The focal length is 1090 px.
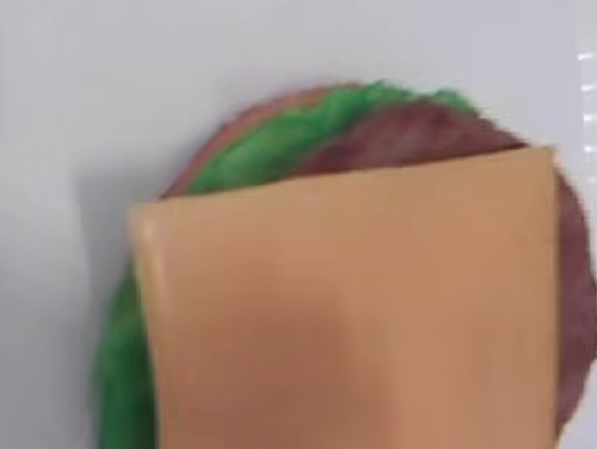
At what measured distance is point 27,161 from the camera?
210 millimetres

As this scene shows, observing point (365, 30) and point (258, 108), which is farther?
point (365, 30)

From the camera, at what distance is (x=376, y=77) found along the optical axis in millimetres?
248

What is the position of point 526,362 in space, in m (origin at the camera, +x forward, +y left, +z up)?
(0.212, -0.045, -0.027)

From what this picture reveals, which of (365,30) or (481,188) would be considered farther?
(365,30)

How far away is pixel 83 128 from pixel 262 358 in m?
0.062

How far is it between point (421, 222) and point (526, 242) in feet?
0.083

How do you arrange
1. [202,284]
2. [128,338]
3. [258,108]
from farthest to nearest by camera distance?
[258,108] → [128,338] → [202,284]

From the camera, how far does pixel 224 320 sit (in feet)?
0.592

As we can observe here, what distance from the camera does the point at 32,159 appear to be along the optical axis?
211 mm

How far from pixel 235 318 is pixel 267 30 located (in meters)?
0.077

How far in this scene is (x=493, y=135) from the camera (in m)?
0.210

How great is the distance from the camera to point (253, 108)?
0.226 metres

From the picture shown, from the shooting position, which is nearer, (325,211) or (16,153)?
(325,211)

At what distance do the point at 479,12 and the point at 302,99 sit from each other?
6.7 cm

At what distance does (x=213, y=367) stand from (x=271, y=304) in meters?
0.014

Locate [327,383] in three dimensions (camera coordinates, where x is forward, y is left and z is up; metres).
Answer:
(0.191, -0.005, -0.028)

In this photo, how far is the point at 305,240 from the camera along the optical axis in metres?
0.186

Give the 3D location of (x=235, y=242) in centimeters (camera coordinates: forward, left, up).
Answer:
(18.0, 1.0, -0.3)

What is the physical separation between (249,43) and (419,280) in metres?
0.067

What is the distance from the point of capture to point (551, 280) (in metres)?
0.213

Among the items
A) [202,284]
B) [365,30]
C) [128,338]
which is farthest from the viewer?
[365,30]

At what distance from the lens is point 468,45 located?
0.855 ft
